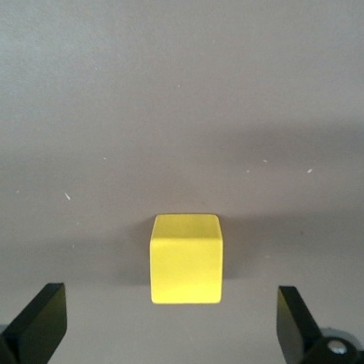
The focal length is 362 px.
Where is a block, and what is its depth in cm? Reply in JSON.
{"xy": [186, 259], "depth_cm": 24.9}
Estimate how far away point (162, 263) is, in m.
0.247
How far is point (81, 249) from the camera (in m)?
0.294
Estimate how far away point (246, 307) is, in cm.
30.9
